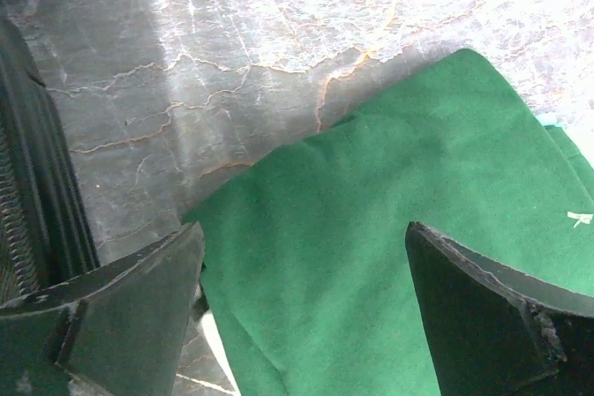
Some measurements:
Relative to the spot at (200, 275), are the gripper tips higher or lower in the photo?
In the photo, the gripper tips appear higher than the spot at (200, 275).
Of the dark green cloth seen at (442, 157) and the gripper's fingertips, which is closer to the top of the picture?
The dark green cloth seen at (442, 157) is closer to the top edge than the gripper's fingertips.
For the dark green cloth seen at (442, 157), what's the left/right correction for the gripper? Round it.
3 inches to the right or so.
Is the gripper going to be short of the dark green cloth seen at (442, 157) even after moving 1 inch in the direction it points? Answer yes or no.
yes
